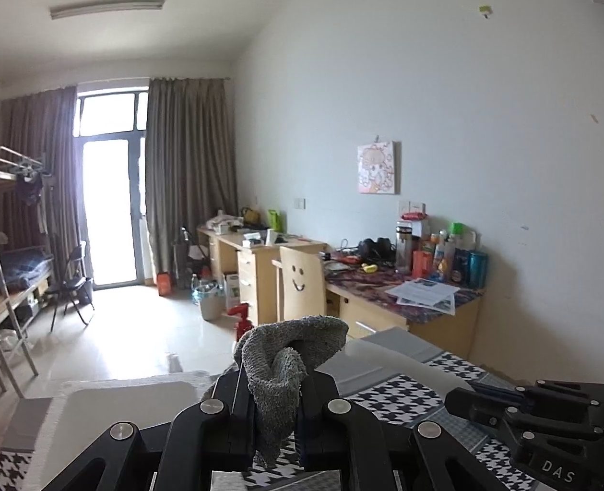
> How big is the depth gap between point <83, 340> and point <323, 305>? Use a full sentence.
Subtracting the depth of point <323, 305> from that of point <83, 340> gives 0.70 m.
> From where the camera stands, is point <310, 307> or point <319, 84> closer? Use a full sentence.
Between point <310, 307> and point <319, 84>, the one closer to the camera is point <310, 307>.
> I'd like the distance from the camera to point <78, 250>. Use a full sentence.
The z-distance from the camera to point <78, 250> is 2.21 m.
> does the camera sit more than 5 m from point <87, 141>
Nope.
